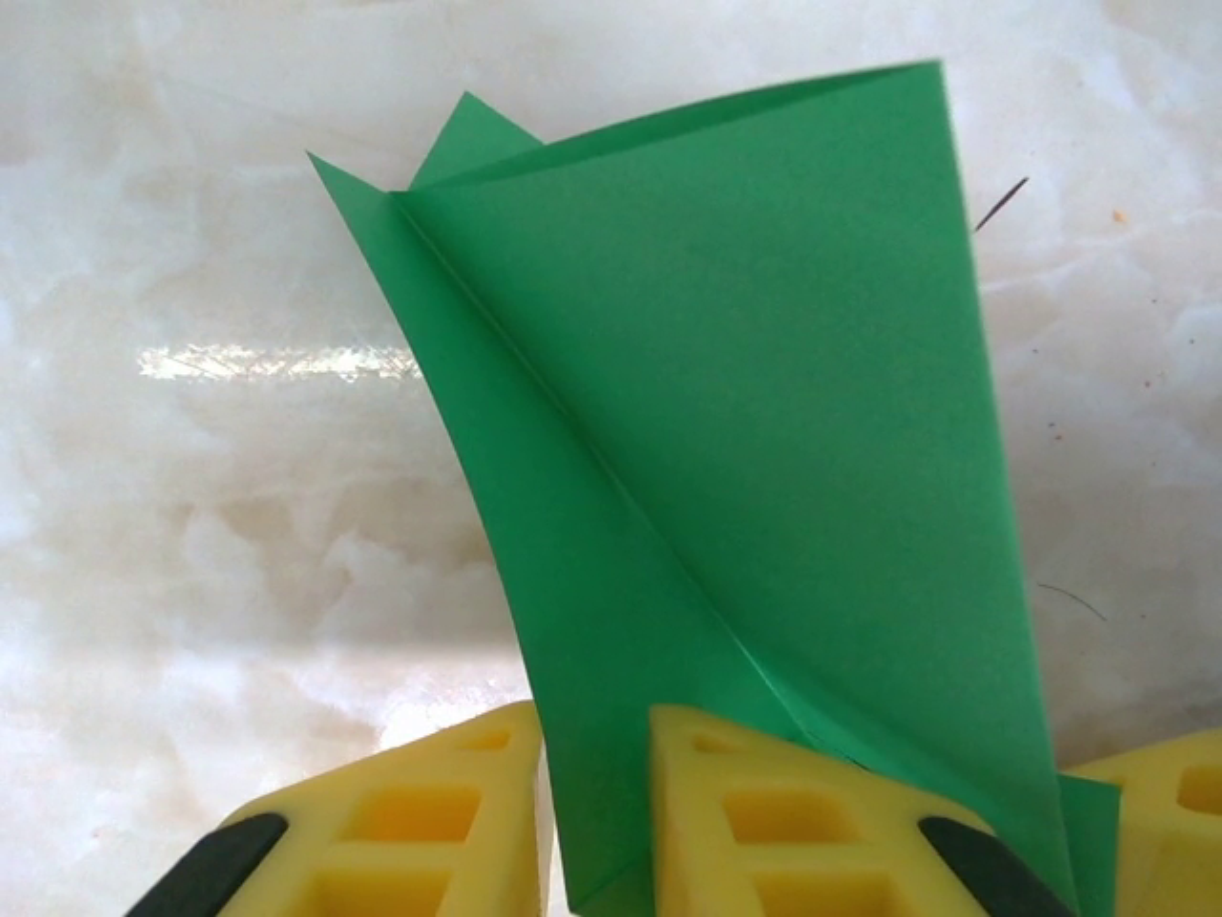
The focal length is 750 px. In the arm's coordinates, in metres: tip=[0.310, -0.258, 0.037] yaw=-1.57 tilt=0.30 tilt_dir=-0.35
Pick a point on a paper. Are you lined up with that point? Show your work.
Paper: at (663, 476)
Where the gripper would land: (605, 739)
Error right in the picture ≈ 0.006 m
Error up in the picture ≈ 0.034 m
Picture right, in the arm's axes = (cos(yaw), sin(yaw)) = (cos(-1.57), sin(-1.57)) = (0.001, -1.000)
Picture up, in the arm's axes = (-sin(yaw), cos(yaw)) = (1.000, 0.001)
Move = error right × picture right + error up × picture up = 0.006 × (0.001, -1.000) + 0.034 × (1.000, 0.001) = (0.034, -0.006) m
Target = tip + move = (0.310, -0.258) + (0.034, -0.006) = (0.344, -0.264) m
Length of the move = √(0.034² + (-0.006)²) = 0.035 m
Lined up (within 0.02 m)? 0.035 ≥ 0.02, so no
